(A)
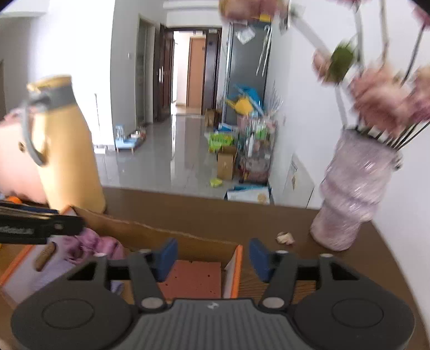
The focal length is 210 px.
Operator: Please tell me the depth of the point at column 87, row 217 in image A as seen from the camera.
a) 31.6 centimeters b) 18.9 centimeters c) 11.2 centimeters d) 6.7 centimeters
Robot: a
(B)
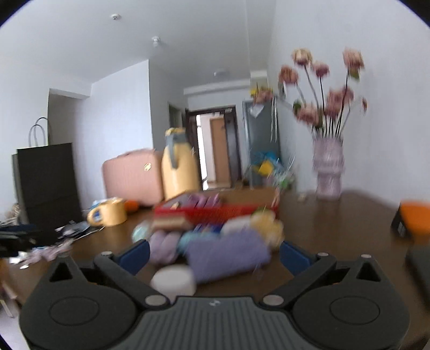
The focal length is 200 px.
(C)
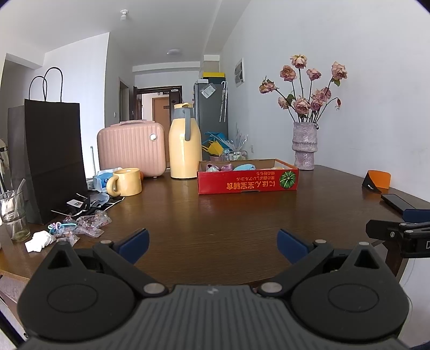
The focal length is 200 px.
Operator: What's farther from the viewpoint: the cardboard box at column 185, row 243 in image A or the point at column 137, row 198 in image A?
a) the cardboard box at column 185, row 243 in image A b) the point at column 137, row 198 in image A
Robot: b
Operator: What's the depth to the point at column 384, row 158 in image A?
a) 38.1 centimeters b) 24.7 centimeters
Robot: b
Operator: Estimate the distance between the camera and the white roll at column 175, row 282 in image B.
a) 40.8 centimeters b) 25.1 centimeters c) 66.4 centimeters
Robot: b
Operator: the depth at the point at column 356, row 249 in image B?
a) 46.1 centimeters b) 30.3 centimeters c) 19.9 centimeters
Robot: b
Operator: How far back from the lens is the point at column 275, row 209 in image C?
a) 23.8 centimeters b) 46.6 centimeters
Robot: b
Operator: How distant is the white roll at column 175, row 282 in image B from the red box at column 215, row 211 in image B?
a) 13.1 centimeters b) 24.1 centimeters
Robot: b
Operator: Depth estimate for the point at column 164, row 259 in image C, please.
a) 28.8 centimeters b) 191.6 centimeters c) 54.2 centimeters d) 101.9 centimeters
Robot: a
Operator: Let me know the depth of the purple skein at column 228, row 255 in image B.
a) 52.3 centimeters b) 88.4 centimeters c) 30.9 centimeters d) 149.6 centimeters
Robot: c
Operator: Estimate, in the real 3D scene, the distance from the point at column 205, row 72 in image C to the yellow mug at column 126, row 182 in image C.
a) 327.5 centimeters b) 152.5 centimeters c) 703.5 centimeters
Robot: a
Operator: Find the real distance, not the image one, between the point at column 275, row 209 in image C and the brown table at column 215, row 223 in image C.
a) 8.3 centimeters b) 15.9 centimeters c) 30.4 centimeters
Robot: b
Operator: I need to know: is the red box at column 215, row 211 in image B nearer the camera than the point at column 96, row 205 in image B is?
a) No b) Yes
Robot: b
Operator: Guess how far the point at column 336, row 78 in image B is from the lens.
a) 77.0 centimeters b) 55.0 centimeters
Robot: a
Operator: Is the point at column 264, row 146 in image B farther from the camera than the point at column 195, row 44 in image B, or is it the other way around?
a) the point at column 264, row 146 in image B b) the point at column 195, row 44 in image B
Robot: a
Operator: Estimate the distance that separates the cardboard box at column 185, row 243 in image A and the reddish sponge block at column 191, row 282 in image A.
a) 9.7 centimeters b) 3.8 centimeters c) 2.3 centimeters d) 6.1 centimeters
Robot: d
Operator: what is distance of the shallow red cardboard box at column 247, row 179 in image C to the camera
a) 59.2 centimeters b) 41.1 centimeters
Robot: a
